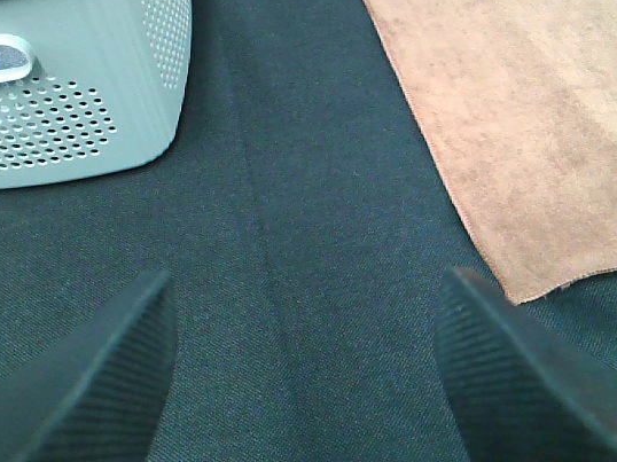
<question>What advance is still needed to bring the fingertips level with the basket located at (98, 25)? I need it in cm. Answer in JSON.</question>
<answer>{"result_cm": 27.7}</answer>
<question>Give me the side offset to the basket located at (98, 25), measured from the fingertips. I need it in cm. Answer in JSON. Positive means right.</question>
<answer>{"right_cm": -13.0}</answer>
